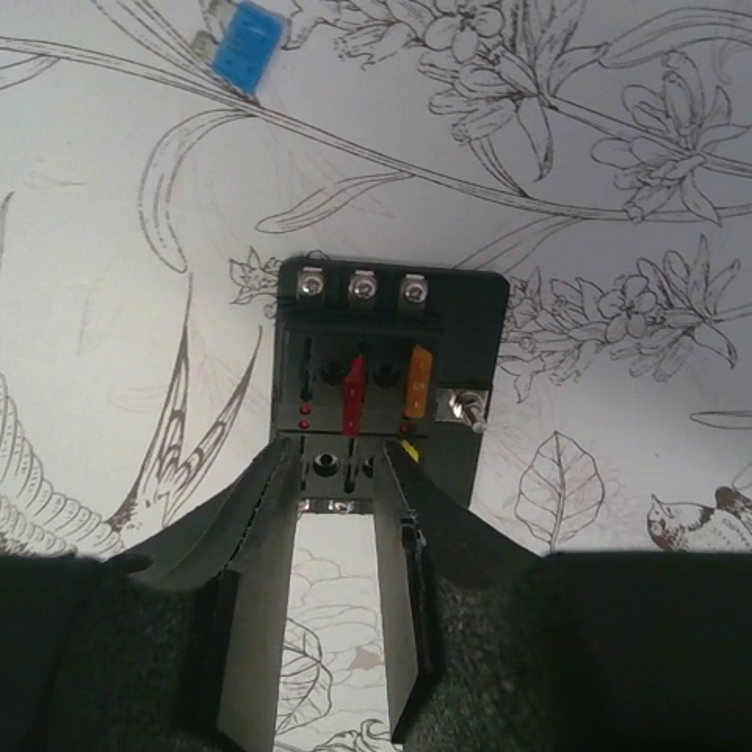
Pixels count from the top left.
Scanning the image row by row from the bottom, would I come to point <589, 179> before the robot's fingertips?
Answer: No
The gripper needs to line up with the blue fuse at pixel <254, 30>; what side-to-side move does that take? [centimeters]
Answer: Left by 1.8 cm
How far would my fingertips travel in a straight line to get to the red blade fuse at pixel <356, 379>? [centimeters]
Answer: ~3.3 cm
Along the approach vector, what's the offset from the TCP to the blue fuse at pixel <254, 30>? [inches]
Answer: ~3.5 in
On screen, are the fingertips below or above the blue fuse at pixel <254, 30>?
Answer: Below
